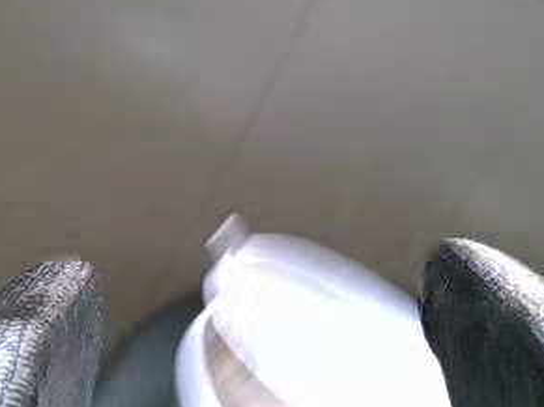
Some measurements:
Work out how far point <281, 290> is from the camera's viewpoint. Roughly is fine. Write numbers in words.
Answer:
Thirty-six centimetres
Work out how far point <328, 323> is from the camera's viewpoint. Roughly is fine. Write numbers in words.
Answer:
Thirty-seven centimetres
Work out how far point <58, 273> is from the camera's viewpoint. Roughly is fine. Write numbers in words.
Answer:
Nine centimetres
